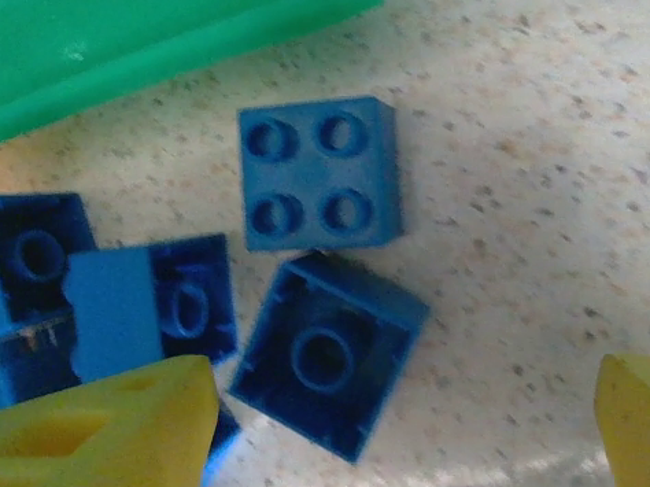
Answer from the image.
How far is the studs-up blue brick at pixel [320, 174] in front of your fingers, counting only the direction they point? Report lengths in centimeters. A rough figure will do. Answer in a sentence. Along where the gripper points, the separation between its tips and the studs-up blue brick at pixel [320, 174] is 3 centimeters.
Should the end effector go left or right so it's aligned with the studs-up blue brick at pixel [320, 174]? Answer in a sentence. Relative to the gripper, the studs-up blue brick at pixel [320, 174] is on the left.
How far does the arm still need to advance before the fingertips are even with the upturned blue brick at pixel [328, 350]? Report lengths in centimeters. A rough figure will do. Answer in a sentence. Measured along the approach axis, the fingertips are short of the upturned blue brick at pixel [328, 350] by 2 centimeters.
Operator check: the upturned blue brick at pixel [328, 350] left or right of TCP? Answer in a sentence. The upturned blue brick at pixel [328, 350] is positioned to the gripper's left.
